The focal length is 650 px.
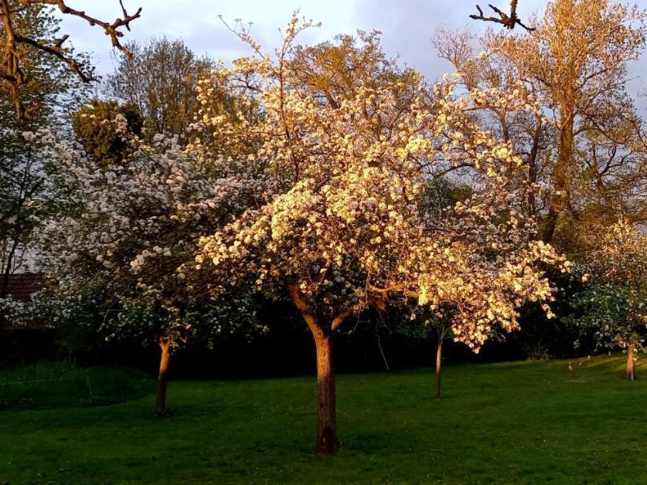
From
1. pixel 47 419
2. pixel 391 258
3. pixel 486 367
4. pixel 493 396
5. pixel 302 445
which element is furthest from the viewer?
pixel 486 367

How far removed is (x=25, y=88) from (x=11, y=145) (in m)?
2.42

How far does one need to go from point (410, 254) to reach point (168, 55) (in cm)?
3263

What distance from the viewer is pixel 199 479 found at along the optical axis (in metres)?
12.0

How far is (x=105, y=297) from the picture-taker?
58.2ft

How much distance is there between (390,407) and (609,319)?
28.9ft

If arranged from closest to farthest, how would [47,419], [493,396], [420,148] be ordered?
[420,148], [47,419], [493,396]

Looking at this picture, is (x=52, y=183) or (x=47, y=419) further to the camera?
(x=52, y=183)

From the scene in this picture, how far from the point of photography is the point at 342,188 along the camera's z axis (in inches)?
412

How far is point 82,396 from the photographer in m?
22.3

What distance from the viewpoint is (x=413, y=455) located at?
550 inches

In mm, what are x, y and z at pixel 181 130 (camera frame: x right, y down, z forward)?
(-7964, -6276, 36638)

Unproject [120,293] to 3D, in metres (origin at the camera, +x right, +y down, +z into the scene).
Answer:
(-4.23, 1.06, 13.72)

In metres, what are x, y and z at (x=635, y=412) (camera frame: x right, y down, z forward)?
(9.45, 5.16, 19.12)

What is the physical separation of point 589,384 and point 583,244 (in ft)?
28.2

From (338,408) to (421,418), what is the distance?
326 cm

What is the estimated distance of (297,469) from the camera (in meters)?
12.6

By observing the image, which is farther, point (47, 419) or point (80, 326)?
point (80, 326)

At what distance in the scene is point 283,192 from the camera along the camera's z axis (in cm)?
1234

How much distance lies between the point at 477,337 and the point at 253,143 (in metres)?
5.93

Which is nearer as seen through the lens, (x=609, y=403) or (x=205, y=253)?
(x=205, y=253)

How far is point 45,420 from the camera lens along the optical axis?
18153mm

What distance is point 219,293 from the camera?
44.1 ft
